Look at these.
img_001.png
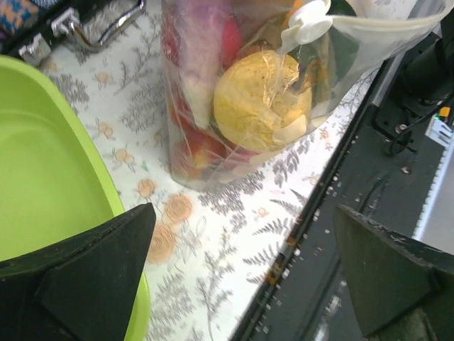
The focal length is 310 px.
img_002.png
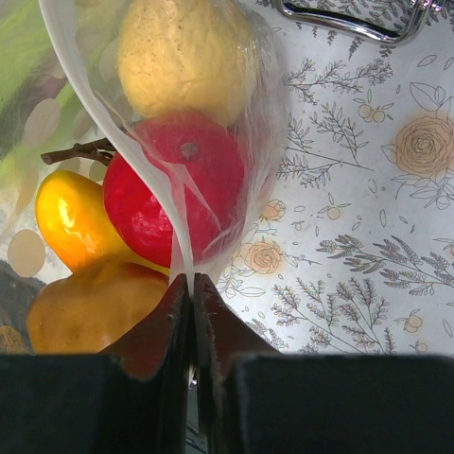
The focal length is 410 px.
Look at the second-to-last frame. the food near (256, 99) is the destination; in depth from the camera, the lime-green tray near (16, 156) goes closer
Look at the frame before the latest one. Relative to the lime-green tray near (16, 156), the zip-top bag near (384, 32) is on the right in the image.
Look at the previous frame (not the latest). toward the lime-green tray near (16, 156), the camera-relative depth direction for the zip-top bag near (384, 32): farther
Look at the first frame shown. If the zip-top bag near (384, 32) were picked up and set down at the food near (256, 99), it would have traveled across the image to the left.
